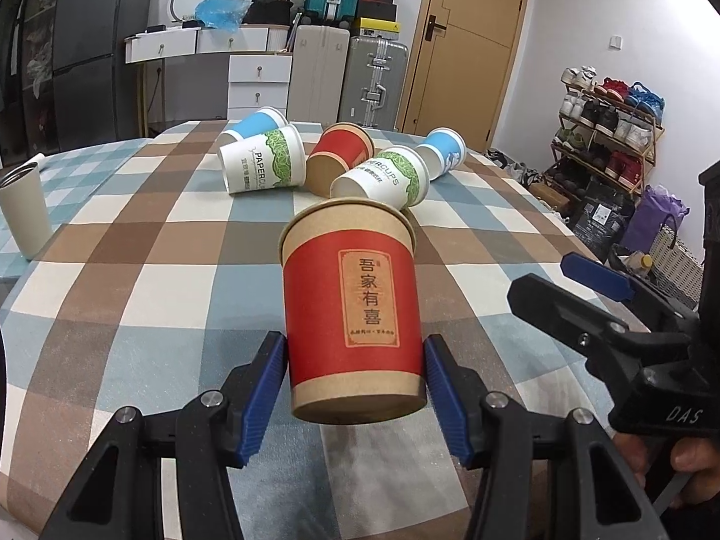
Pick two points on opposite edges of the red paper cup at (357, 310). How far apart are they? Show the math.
True size ~ 5.4 cm
Endpoints: (285, 315), (418, 306)
Size in pixels = sqrt((418 - 285)**2 + (315 - 306)**2) = 133 px
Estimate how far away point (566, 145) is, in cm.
154.8
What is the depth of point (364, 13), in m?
1.41
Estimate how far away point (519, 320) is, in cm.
23.2
